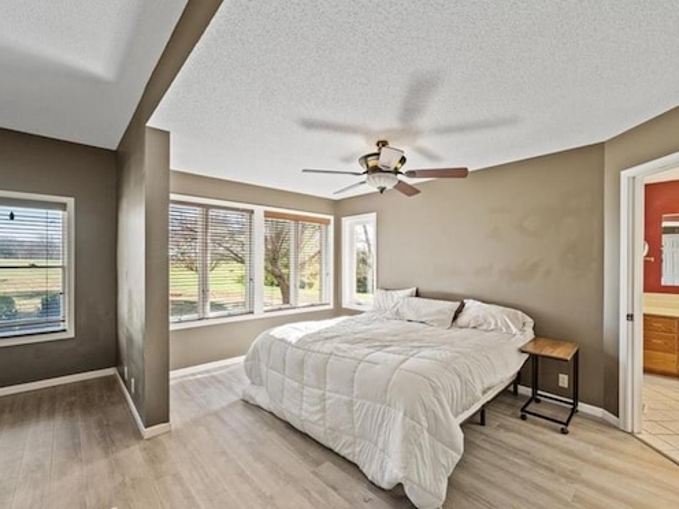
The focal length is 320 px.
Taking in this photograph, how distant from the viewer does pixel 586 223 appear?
3041 millimetres

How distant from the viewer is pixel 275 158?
3562mm

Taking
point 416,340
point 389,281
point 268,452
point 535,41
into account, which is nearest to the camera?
point 535,41

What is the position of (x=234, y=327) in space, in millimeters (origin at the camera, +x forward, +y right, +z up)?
(4503, -1469, -1047)

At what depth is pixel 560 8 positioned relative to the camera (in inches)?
56.8

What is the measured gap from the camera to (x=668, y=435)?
8.19 ft

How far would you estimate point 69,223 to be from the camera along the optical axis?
12.3ft

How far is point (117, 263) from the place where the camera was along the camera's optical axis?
3929 millimetres

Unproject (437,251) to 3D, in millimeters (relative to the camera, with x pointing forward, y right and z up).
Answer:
(4312, 1342, 34)

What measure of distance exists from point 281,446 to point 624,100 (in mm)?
3552

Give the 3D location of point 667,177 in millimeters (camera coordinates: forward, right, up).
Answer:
(3983, 4183, 974)

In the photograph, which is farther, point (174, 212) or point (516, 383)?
point (174, 212)

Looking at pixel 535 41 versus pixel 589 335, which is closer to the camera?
pixel 535 41

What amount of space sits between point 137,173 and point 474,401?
343 centimetres

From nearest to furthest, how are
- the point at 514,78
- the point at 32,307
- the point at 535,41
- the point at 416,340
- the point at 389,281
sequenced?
the point at 535,41
the point at 514,78
the point at 416,340
the point at 32,307
the point at 389,281

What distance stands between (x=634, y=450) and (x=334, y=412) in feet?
7.53

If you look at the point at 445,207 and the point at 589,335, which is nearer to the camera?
the point at 589,335

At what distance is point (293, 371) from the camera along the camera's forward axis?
2666 mm

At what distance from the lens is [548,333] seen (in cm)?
329

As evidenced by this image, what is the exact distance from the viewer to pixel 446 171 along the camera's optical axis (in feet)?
8.69

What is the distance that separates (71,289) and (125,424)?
1.90m

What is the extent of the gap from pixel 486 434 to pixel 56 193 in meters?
5.03

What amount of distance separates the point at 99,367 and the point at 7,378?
2.51ft
